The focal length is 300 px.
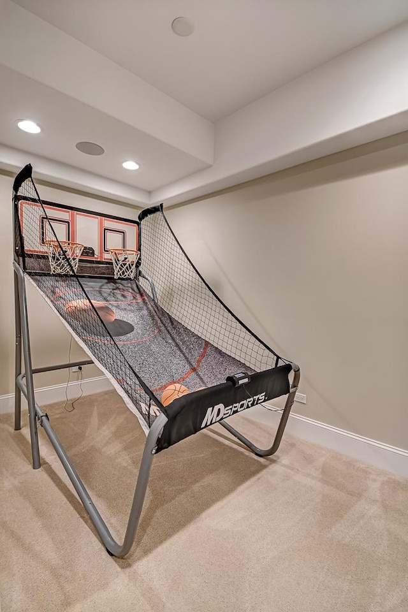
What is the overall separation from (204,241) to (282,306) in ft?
4.04

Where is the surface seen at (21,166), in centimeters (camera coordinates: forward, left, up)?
(279, 169, 129)

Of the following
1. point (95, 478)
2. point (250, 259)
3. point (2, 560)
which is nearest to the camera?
point (2, 560)

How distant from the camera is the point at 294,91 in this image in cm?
237

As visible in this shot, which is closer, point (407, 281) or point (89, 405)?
point (407, 281)

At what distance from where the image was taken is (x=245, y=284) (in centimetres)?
305

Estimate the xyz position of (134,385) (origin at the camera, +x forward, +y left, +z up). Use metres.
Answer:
(1.64, 0.38, -0.43)

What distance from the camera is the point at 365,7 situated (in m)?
1.74

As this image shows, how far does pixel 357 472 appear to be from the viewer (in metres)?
2.12

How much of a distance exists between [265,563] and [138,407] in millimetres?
926

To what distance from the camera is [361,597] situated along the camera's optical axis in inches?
49.3

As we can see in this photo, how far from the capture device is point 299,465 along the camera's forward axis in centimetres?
218

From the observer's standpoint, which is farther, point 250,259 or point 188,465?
point 250,259

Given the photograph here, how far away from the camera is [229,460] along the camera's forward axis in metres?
2.24

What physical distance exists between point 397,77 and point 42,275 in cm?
274

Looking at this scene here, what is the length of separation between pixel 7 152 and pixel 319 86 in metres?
2.67

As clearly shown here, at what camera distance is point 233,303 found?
10.4 feet

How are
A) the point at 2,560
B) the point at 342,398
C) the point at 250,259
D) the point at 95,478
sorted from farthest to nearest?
the point at 250,259 → the point at 342,398 → the point at 95,478 → the point at 2,560

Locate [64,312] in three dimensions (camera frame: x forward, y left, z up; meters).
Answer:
(2.04, 0.94, -0.04)

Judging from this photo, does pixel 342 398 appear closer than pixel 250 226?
Yes

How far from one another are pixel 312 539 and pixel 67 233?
329 centimetres

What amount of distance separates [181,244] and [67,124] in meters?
1.67

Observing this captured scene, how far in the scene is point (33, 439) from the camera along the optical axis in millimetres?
2053
